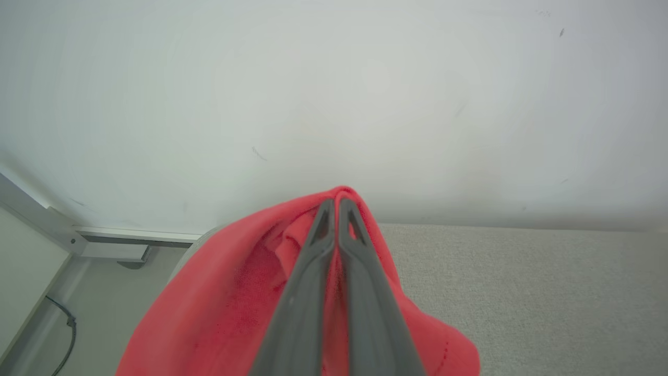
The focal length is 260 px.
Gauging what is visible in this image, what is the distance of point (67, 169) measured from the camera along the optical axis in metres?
0.507

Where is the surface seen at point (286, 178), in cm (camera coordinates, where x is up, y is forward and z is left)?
(0.3, 46.7, 8.6)

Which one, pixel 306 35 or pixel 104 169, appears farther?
pixel 104 169

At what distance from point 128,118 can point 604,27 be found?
640 millimetres

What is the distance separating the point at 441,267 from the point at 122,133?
54.3 cm

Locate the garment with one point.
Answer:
(225, 303)

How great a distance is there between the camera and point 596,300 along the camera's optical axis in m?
0.278

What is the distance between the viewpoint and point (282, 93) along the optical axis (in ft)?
1.133

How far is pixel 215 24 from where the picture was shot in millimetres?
291

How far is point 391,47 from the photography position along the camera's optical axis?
0.946ft

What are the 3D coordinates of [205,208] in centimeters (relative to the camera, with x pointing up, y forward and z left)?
(-6.2, 56.3, 28.3)

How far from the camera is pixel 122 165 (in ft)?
1.604

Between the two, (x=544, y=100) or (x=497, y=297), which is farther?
(x=544, y=100)

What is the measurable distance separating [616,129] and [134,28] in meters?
0.642

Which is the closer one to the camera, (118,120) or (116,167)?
(118,120)

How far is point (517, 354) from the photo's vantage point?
239 millimetres

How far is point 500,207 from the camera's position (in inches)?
18.18

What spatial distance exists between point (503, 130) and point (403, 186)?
0.170 meters
